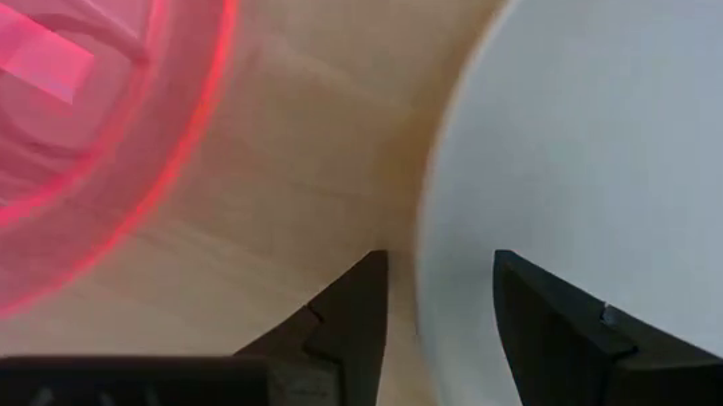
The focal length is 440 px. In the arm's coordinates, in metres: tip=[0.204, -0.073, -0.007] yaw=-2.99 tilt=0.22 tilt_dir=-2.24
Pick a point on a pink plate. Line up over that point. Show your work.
Pink plate: at (58, 97)
Spot straight below the gripper: (437, 266)
Offset right in the image ≈ -0.077 m
Offset up in the image ≈ 0.042 m
Image right, in the arm's axes = (cos(yaw), sin(yaw)) = (cos(-2.99), sin(-2.99)) = (-0.989, -0.151)
Image up, in the arm's axes = (-sin(yaw), cos(yaw)) = (0.151, -0.989)
Move = offset right * image right + offset up * image up = -0.077 * (-0.989, -0.151) + 0.042 * (0.151, -0.989) = (0.082, -0.030) m
New position = tip + move = (0.204, -0.073) + (0.082, -0.030) = (0.286, -0.103) m
Length of the move = sqrt(0.082^2 + (-0.030)^2) = 0.087 m
Lined up before moving (within 0.02 m)? 0.087 >= 0.02, so no
